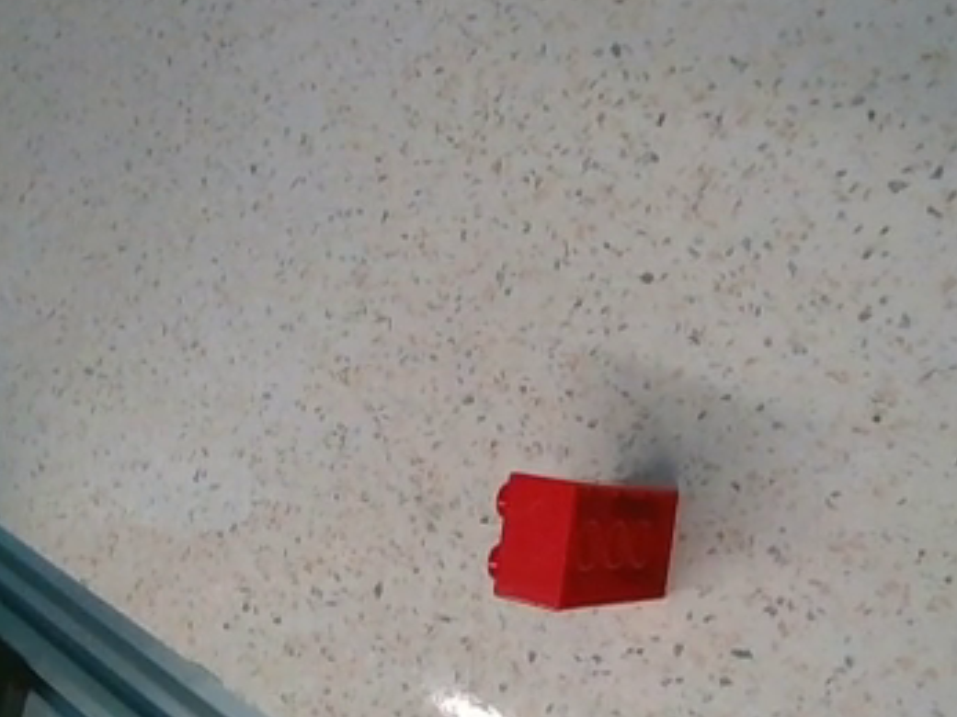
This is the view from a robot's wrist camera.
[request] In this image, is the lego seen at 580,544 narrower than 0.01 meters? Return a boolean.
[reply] False
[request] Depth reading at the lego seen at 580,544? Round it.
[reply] 0.27 meters.
